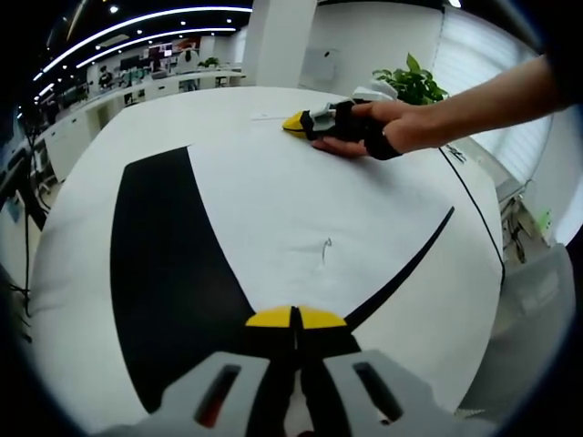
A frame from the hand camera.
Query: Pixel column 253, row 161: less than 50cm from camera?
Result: yep
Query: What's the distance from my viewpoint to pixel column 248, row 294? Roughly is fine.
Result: 12cm
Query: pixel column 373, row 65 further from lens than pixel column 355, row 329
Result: yep
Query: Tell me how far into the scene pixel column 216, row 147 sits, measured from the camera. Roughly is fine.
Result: 26cm
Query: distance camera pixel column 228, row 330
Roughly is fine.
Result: 10cm
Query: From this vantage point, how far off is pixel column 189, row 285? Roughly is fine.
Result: 12cm
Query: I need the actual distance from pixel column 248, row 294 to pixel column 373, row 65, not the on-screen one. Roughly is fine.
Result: 305cm
